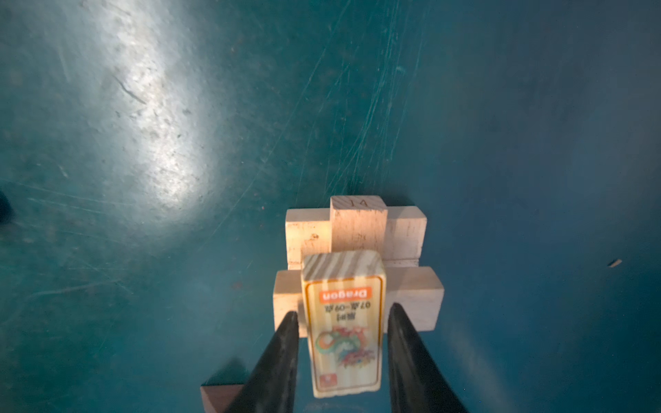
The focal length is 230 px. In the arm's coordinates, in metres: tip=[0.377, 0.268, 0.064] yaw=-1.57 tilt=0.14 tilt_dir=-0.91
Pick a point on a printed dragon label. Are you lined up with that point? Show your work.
Printed dragon label: at (343, 322)
Going straight down, the gripper lands at: (329, 322)
Gap right in the image ≈ 0.005 m
Gap up in the image ≈ 0.008 m
Image right, in the arm's axes = (cos(yaw), sin(yaw)) = (cos(-1.57), sin(-1.57)) = (0.001, -1.000)
Image up, in the arm's axes = (-sin(yaw), cos(yaw)) = (1.000, 0.001)
Move = gap right × image right + gap up × image up = 0.005 × (0.001, -1.000) + 0.008 × (1.000, 0.001) = (0.008, -0.005) m
Goal = tip + move = (0.377, 0.268) + (0.008, -0.005) = (0.385, 0.263) m
Length of the move = √(0.008² + (-0.005)²) = 0.009 m
Lined up (within 0.02 m)? 0.009 < 0.02, so yes
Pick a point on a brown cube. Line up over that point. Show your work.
Brown cube: at (214, 396)
Going straight down, the gripper lands at: (329, 322)
Gap right in the image ≈ -0.079 m
Gap up in the image ≈ -0.115 m
Image right, in the arm's axes = (cos(yaw), sin(yaw)) = (cos(-1.57), sin(-1.57)) = (0.001, -1.000)
Image up, in the arm's axes = (-sin(yaw), cos(yaw)) = (1.000, 0.001)
Move = gap right × image right + gap up × image up = -0.079 × (0.001, -1.000) + (-0.115) × (1.000, 0.001) = (-0.115, 0.079) m
Goal = tip + move = (0.377, 0.268) + (-0.115, 0.079) = (0.262, 0.347) m
Length of the move = √((-0.115)² + 0.079²) = 0.140 m
Lined up before moving (within 0.02 m)? 0.140 ≥ 0.02, so no
